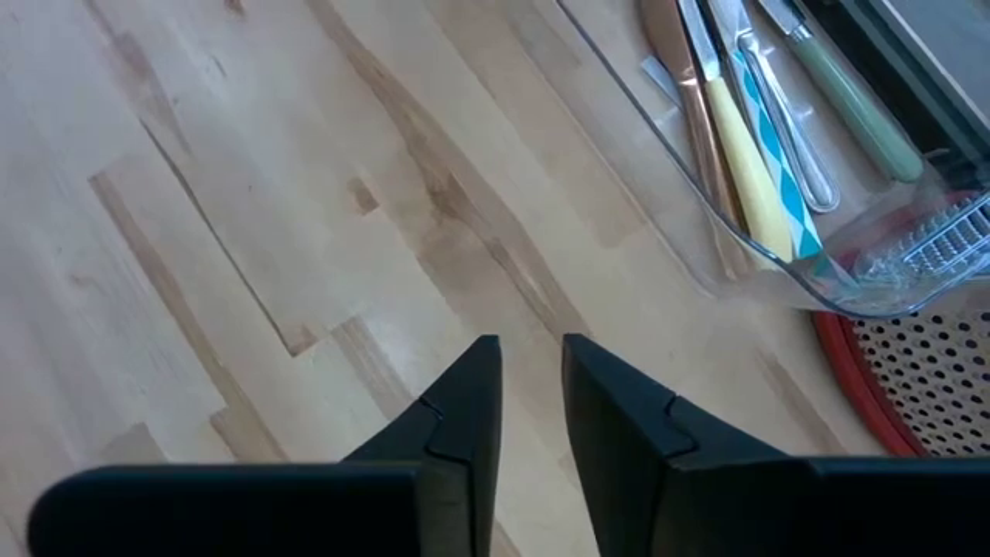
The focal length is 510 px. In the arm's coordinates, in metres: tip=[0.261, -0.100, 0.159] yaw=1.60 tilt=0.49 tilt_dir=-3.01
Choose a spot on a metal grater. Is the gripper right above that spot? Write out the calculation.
Metal grater: at (944, 248)
Spot straight below the gripper: (529, 348)
Gap right in the picture ≈ 0.168 m
Gap up in the picture ≈ 0.042 m
Picture right, in the arm's axes = (cos(yaw), sin(yaw)) = (cos(1.60), sin(1.60)) = (-0.029, 1.000)
Picture up, in the arm's axes = (-sin(yaw), cos(yaw)) = (-1.000, -0.029)
Move = gap right * picture right + gap up * picture up = 0.168 * (-0.029, 1.000) + 0.042 * (-1.000, -0.029) = (-0.047, 0.167) m
Goal = tip + move = (0.261, -0.100) + (-0.047, 0.167) = (0.214, 0.067) m
Length of the move = sqrt((-0.047)^2 + 0.167^2) = 0.173 m
Lined up (within 0.02 m)? 0.173 >= 0.02, so no
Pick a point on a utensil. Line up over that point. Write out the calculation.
Utensil: at (885, 144)
Spot straight below the gripper: (529, 348)
Gap right in the picture ≈ 0.197 m
Gap up in the picture ≈ 0.112 m
Picture right, in the arm's axes = (cos(yaw), sin(yaw)) = (cos(1.60), sin(1.60)) = (-0.029, 1.000)
Picture up, in the arm's axes = (-sin(yaw), cos(yaw)) = (-1.000, -0.029)
Move = gap right * picture right + gap up * picture up = 0.197 * (-0.029, 1.000) + 0.112 * (-1.000, -0.029) = (-0.118, 0.194) m
Goal = tip + move = (0.261, -0.100) + (-0.118, 0.194) = (0.143, 0.094) m
Length of the move = sqrt((-0.118)^2 + 0.194^2) = 0.227 m
Lined up before the move (within 0.02 m)? 0.227 >= 0.02, so no
